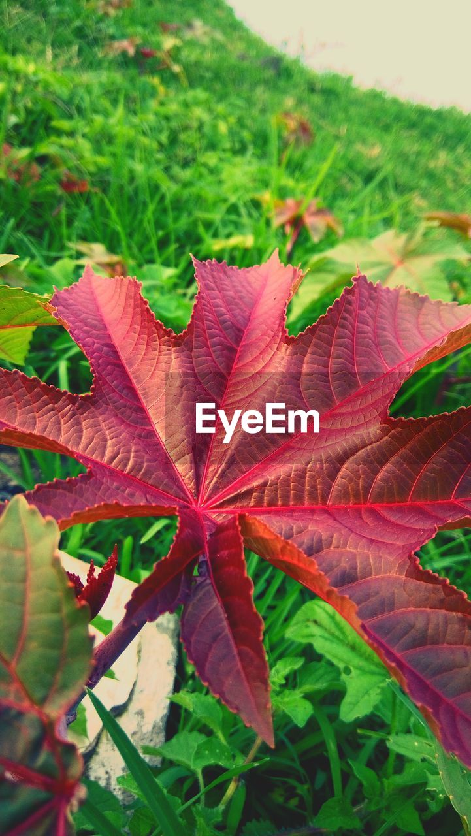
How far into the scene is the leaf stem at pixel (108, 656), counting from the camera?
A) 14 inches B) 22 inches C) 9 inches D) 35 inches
A
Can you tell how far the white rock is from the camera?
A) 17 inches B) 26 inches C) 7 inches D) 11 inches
B
